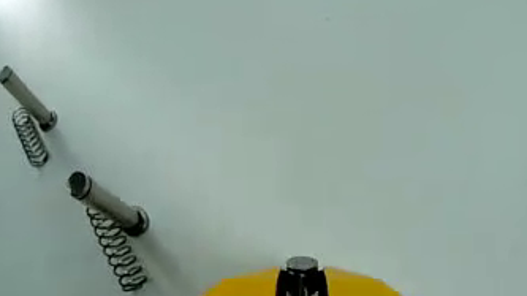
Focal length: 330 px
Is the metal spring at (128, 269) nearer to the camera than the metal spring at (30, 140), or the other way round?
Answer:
The metal spring at (128, 269)
